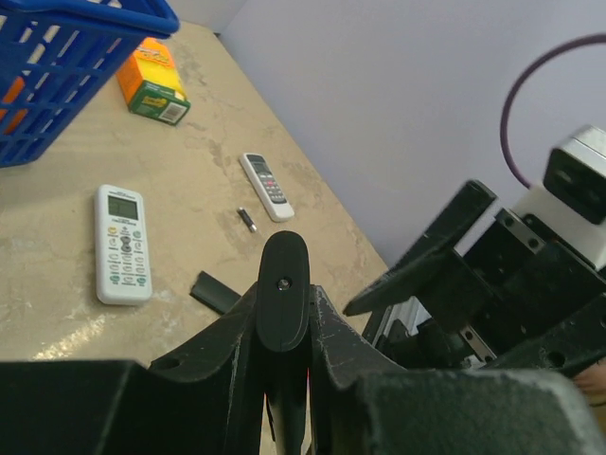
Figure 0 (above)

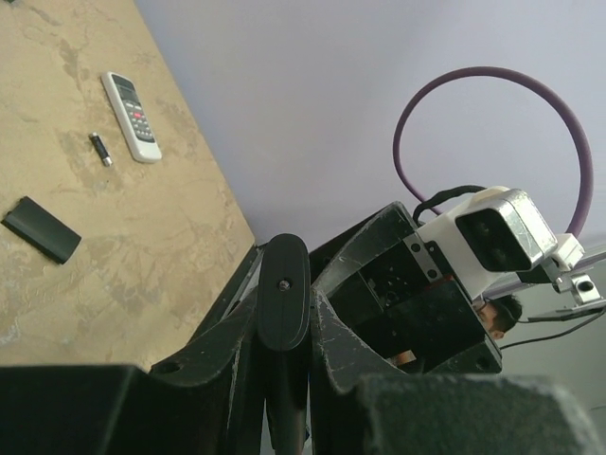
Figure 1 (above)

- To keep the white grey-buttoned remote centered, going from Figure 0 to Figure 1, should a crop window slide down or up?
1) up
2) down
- 1)
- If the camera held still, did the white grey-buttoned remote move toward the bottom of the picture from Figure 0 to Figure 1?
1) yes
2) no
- 2)
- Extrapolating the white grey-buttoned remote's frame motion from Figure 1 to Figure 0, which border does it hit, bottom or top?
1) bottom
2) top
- 1)
